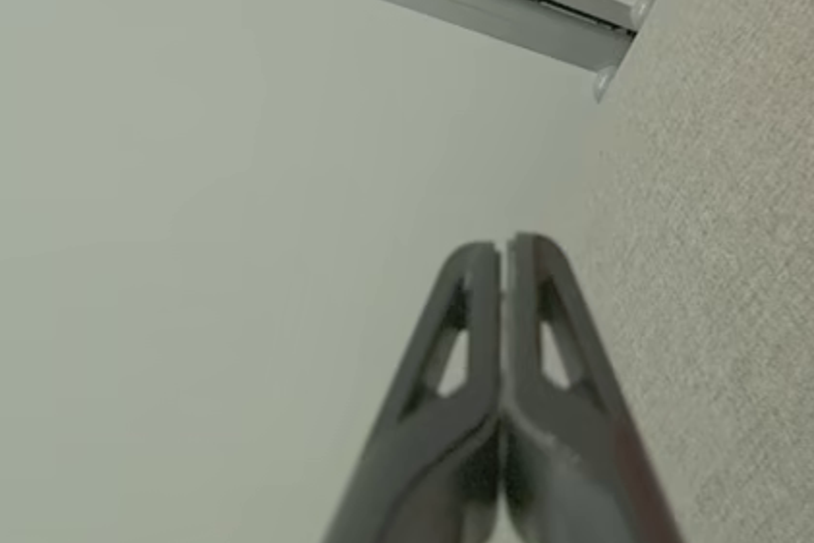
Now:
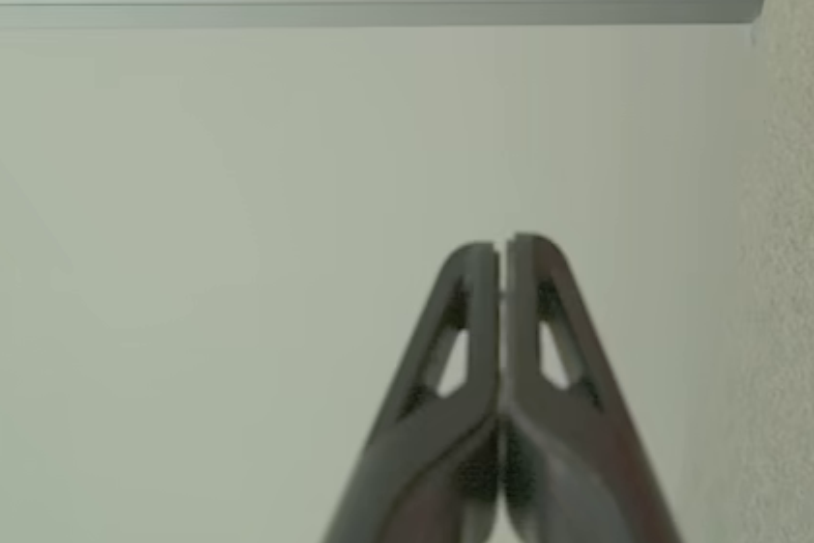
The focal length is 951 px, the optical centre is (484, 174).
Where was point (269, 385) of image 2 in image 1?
[18, 279]
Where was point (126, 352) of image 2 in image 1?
out of view
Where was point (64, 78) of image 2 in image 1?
out of view
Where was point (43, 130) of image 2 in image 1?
out of view
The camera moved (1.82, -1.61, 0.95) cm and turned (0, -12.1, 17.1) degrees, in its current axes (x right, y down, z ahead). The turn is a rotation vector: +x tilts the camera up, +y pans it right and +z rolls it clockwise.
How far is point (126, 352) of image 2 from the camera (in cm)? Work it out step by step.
Match in image 1: out of view, so can't triangulate
Estimated depth ≈ 86.8 cm
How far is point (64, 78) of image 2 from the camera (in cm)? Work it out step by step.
Match in image 1: out of view, so can't triangulate
Estimated depth ≈ 75.6 cm
